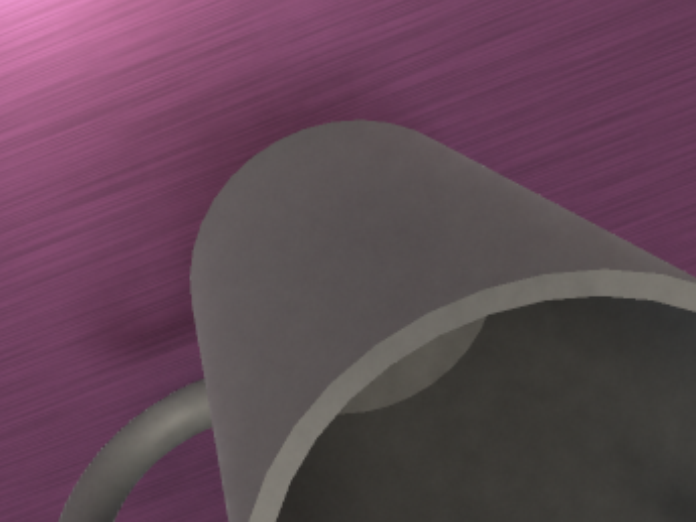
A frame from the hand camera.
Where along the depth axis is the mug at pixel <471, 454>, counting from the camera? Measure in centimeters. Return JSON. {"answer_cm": 17.2}
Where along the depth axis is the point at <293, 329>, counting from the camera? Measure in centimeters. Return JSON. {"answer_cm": 10.1}
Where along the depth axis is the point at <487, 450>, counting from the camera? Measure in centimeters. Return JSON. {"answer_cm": 17.1}
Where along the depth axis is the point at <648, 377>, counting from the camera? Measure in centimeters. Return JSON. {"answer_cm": 14.0}
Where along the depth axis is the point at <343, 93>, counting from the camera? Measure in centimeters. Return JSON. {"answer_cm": 17.2}
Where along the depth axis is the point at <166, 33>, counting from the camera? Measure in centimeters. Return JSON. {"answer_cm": 15.7}
